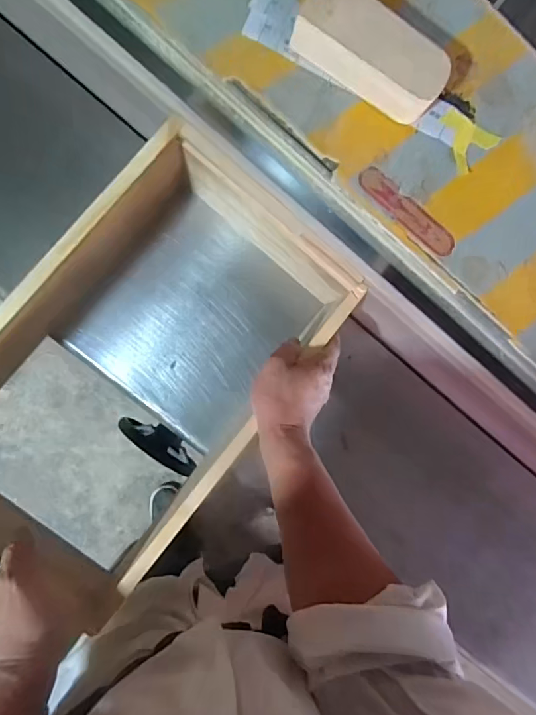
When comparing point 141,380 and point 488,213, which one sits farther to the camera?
point 141,380

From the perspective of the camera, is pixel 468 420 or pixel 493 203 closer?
pixel 493 203

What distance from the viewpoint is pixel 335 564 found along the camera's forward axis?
34.3cm

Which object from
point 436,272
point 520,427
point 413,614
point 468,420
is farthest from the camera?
point 468,420

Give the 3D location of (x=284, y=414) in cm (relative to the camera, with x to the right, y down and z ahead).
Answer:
(1.6, 5.4, 41.9)

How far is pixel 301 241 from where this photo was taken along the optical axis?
46.8cm

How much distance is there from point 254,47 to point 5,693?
54.5 cm

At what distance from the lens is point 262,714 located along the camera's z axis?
0.862 ft

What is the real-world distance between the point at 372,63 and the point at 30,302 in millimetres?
357

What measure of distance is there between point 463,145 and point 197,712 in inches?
18.70

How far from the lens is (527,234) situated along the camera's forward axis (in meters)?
0.397

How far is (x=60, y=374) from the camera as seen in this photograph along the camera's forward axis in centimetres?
130.5

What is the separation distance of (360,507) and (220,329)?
302 mm

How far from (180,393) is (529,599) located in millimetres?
556

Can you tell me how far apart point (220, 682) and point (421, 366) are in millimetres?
408

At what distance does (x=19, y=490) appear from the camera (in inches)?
49.34

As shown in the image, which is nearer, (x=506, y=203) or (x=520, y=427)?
(x=506, y=203)

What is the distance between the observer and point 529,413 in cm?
47.2

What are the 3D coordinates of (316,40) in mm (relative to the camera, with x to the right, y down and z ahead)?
(37, -240, 345)

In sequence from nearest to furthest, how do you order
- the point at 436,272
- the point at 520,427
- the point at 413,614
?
the point at 413,614, the point at 436,272, the point at 520,427

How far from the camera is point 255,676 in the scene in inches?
11.61

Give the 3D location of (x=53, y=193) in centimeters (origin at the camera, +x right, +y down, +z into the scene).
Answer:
(-29.3, -22.3, 61.7)

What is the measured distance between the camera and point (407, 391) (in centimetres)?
59.0
